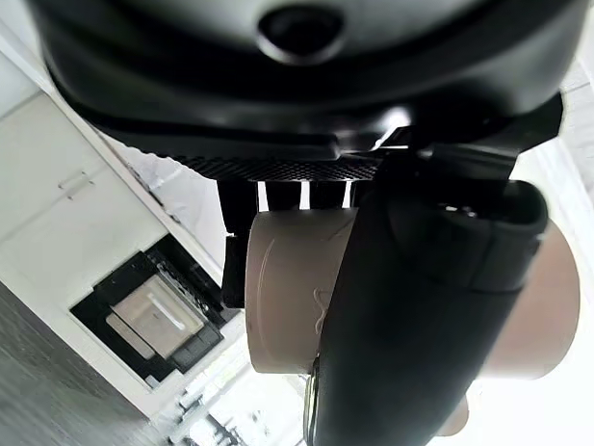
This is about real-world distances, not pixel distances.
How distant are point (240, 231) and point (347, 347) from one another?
2.96 inches

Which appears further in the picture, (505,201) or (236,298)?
(236,298)

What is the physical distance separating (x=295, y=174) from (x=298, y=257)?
0.026 meters

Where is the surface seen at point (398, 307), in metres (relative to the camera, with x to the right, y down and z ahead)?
(0.023, 0.019, 0.065)

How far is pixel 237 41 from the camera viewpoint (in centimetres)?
4.7

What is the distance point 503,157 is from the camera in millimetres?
55

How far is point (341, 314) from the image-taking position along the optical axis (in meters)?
0.075

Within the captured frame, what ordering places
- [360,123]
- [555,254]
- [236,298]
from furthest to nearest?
[236,298] → [555,254] → [360,123]

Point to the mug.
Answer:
[287,292]

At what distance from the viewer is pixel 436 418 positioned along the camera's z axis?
0.070 metres

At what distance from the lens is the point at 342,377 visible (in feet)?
0.253

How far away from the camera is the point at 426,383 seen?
6.8 centimetres

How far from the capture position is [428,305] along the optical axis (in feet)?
0.205

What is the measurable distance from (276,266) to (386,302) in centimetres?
3.9

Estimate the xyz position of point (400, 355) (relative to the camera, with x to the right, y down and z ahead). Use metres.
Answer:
(0.025, 0.032, 0.068)

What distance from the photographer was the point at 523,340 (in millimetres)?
82

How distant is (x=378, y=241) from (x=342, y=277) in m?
0.016

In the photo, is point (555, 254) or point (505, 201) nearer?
point (505, 201)
